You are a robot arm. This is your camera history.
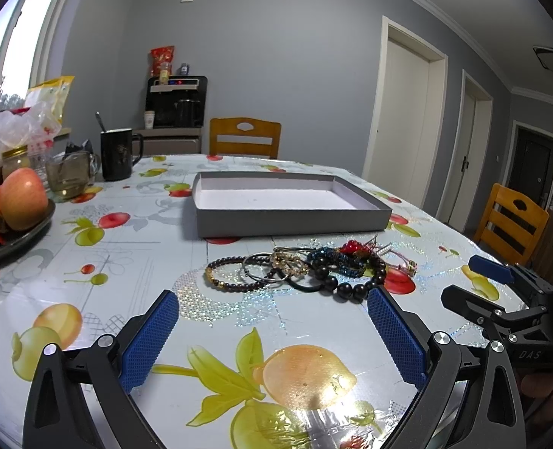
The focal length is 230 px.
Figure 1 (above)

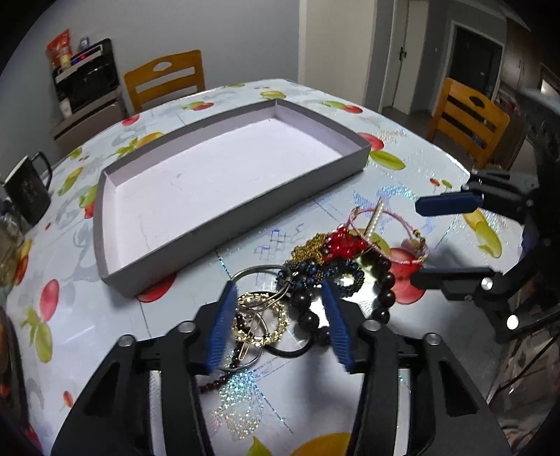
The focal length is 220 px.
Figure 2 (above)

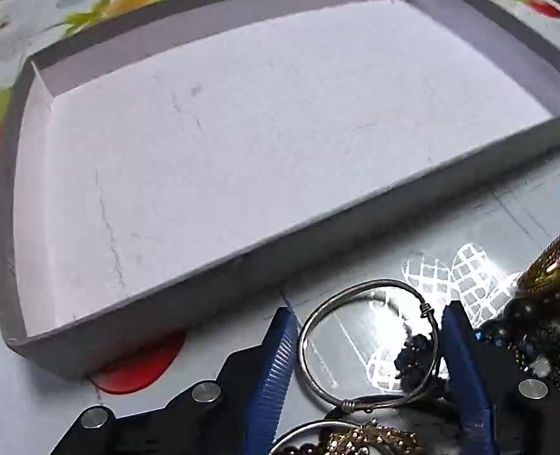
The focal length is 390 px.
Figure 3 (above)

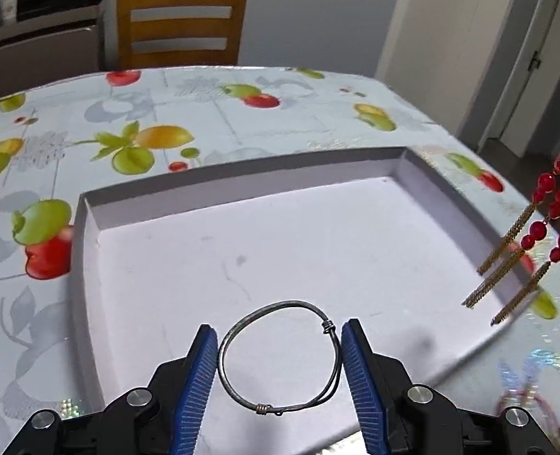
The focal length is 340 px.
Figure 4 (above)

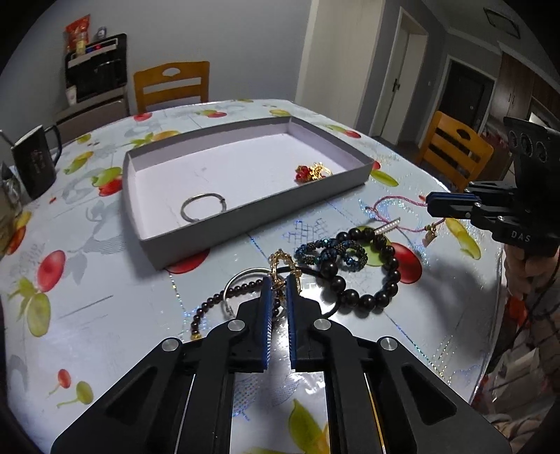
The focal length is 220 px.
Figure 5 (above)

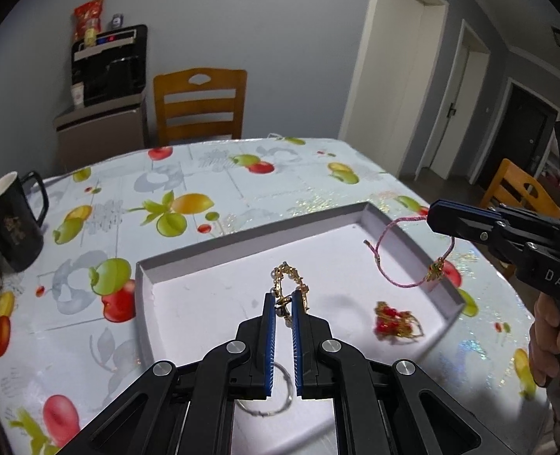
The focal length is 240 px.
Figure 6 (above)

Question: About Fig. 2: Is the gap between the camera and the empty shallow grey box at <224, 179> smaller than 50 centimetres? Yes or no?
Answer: yes

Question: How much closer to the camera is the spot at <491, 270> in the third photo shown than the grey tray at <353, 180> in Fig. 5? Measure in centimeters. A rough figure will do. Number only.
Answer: 12

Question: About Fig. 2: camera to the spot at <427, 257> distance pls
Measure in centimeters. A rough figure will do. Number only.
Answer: 17

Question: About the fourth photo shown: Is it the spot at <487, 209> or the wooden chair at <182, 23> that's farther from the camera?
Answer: wooden chair at <182, 23>

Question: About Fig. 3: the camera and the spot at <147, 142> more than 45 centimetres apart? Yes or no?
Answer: no

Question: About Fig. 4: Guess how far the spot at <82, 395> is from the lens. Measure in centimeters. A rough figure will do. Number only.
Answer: 14

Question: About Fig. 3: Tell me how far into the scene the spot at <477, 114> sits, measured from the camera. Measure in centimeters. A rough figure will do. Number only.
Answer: 19

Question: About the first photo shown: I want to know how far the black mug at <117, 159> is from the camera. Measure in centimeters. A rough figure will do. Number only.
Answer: 42

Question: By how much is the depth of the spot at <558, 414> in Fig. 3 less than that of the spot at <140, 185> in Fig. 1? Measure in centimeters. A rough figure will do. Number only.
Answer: 37

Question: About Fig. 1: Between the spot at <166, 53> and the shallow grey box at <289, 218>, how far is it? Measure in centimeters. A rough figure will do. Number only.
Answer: 154

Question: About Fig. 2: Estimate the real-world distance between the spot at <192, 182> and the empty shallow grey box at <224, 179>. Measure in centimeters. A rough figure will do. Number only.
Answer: 4

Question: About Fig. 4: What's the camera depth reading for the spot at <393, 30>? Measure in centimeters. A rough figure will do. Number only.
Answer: 142

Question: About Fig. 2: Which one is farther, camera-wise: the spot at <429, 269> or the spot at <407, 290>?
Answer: spot at <407, 290>

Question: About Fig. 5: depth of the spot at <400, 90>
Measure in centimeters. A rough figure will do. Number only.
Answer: 240

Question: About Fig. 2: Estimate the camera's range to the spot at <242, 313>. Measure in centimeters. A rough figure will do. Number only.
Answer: 14

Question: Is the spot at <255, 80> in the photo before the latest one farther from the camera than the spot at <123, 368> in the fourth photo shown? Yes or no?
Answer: yes

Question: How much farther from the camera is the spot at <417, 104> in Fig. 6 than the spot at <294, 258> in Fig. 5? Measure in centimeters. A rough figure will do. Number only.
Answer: 155

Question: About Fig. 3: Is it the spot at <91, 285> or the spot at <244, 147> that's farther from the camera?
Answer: spot at <244, 147>

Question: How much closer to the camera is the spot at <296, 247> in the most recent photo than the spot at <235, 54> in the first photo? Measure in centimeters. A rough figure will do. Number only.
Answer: 94

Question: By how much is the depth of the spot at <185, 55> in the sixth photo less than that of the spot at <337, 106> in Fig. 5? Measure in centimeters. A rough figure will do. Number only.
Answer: 105

